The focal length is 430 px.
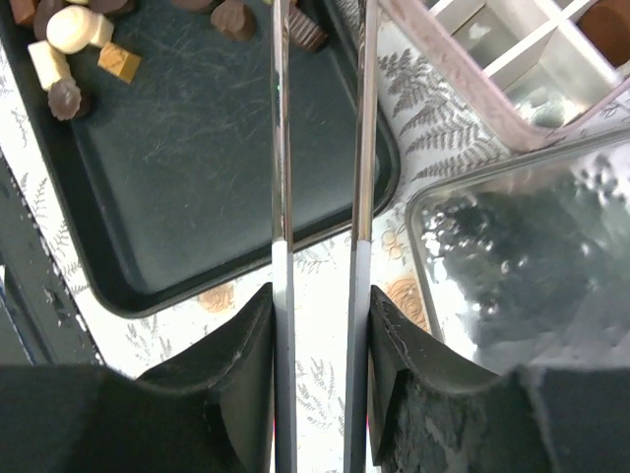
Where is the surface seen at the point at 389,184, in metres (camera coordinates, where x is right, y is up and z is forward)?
(0.044, 0.031, 0.253)

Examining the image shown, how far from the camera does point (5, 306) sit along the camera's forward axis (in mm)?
363

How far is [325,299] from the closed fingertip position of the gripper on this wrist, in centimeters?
14.3

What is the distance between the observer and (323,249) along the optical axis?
0.951 feet

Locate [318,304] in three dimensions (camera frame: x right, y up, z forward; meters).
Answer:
(0.003, -0.047, 0.291)

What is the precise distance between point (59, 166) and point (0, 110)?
0.10m

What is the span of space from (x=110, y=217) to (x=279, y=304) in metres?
0.27

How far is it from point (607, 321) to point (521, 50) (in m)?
0.16

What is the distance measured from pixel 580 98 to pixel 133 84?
0.30 m

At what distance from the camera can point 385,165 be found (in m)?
0.26

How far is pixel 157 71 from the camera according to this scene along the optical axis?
32.1 cm

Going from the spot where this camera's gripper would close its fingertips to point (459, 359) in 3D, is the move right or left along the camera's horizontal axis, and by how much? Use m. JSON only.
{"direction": "right", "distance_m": 0.025}

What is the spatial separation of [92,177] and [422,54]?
0.26m

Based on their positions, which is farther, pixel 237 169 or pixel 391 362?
pixel 237 169

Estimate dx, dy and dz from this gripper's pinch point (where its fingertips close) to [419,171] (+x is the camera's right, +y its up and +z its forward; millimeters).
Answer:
(64, 61, 122)

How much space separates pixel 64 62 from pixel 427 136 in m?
0.28

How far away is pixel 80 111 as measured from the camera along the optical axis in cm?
32.7

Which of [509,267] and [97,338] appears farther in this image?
[97,338]

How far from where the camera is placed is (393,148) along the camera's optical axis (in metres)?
0.25

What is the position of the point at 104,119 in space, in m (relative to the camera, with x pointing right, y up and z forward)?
(-0.164, 0.091, 0.335)

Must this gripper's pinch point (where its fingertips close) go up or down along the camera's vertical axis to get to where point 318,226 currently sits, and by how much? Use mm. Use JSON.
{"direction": "up", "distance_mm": 27}

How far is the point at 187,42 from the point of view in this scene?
31.4 centimetres

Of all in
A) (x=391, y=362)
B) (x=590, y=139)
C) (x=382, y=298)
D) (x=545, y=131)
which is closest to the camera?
(x=391, y=362)

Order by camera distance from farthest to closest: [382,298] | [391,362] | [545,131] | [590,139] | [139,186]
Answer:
1. [139,186]
2. [590,139]
3. [545,131]
4. [382,298]
5. [391,362]

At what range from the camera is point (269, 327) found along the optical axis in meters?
0.11

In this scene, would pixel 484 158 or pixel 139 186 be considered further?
pixel 139 186

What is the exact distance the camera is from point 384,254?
0.914 feet
